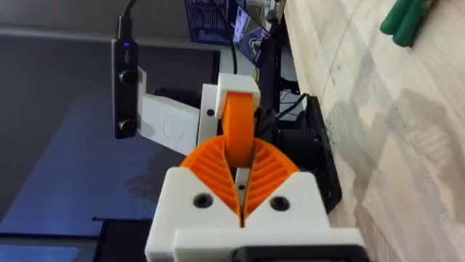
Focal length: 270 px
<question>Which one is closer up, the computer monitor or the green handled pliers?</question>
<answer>the green handled pliers</answer>
